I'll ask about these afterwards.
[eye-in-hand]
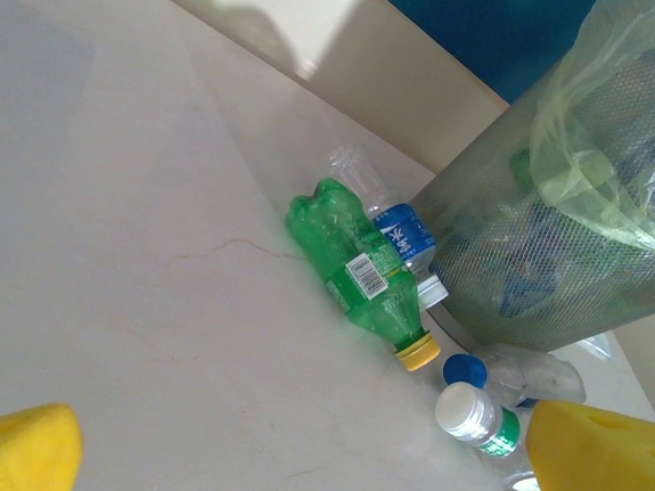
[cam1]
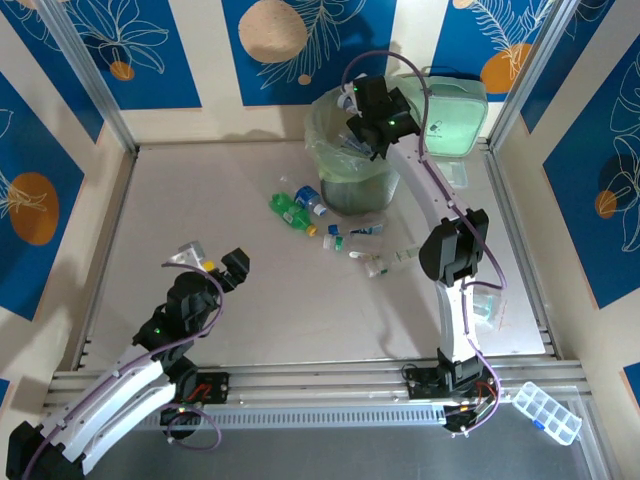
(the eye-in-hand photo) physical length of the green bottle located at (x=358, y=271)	151 mm
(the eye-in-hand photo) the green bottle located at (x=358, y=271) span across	58 mm
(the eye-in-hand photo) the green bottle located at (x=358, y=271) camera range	327 mm
